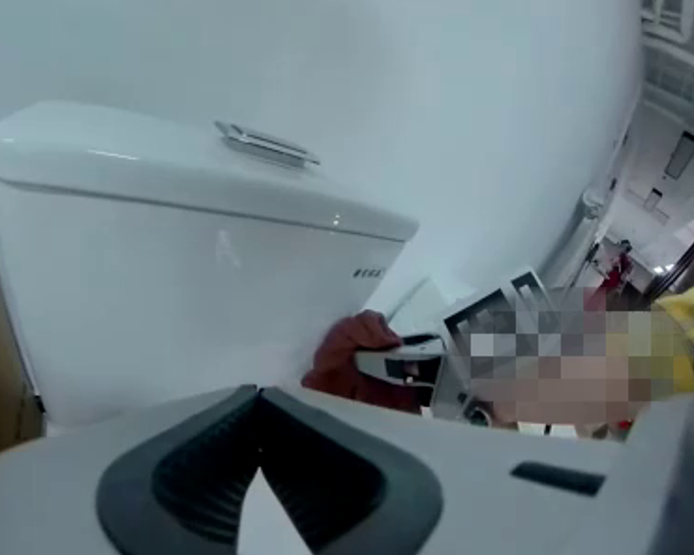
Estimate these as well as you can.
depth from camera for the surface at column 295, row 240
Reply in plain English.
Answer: The distance from the camera to the surface at column 295, row 240 is 209 mm.
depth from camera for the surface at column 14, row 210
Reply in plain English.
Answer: The distance from the camera to the surface at column 14, row 210 is 78 mm.
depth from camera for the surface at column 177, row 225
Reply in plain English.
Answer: The distance from the camera to the surface at column 177, row 225 is 145 mm.
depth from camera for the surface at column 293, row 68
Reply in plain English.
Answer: The distance from the camera to the surface at column 293, row 68 is 309 mm.
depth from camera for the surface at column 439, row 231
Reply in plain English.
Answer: The distance from the camera to the surface at column 439, row 231 is 777 mm.
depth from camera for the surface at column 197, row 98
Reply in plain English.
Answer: The distance from the camera to the surface at column 197, row 98 is 263 mm.
